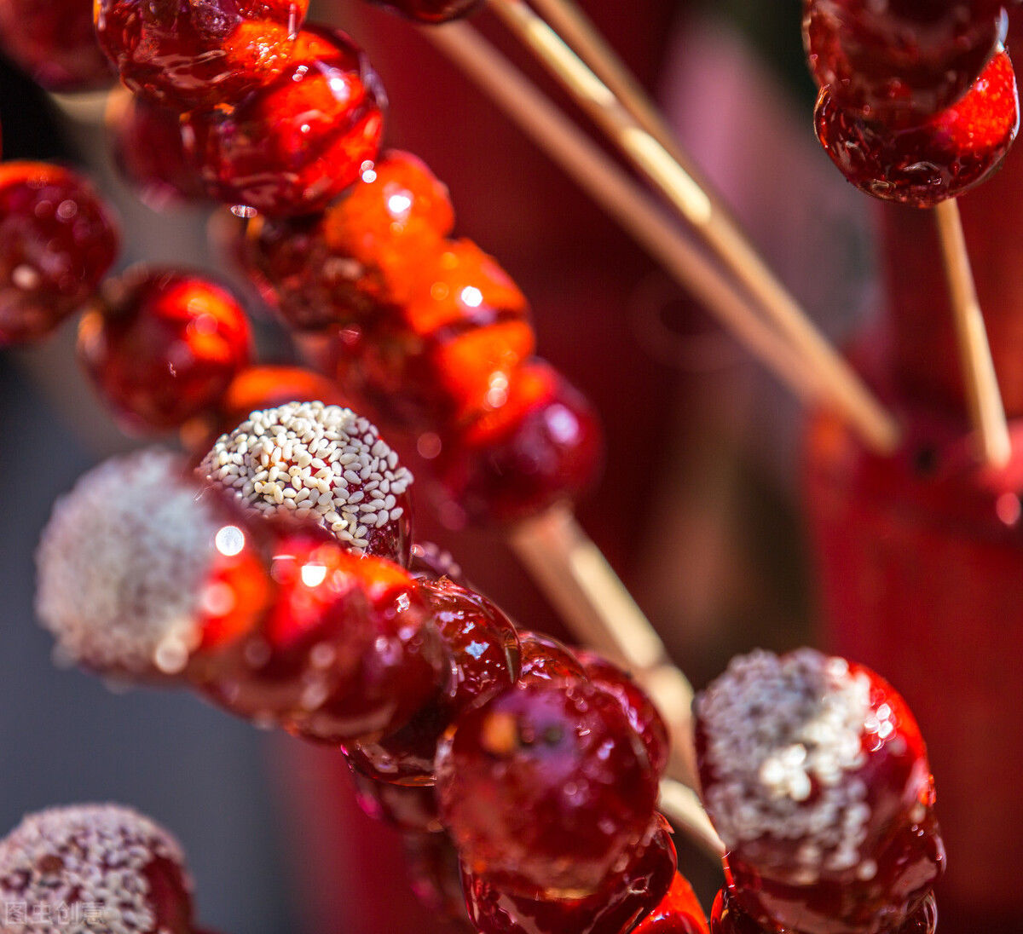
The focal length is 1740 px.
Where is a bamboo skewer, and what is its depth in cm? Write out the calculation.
Position in the image: (973, 340)
Edges: (944, 200), (999, 467)
Span in the image = √((999 − 944)² + (467 − 200)²) = 273 px
Physical span ≈ 4.3 cm
Depth = focal length × physical span ÷ span in the image = 1740 × 4.3 ÷ 273 = 27.4 cm
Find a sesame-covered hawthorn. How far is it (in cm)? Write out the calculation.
Position in the image: (144, 569)
Edges: (36, 600), (252, 536)
Span in the image = √((252 − 36)² + (600 − 536)²) = 225 px
Physical span ≈ 2.5 cm
Depth = focal length × physical span ÷ span in the image = 1740 × 2.5 ÷ 225 = 19.3 cm
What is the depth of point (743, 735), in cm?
21.4
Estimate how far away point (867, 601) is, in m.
0.343
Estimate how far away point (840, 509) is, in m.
0.341
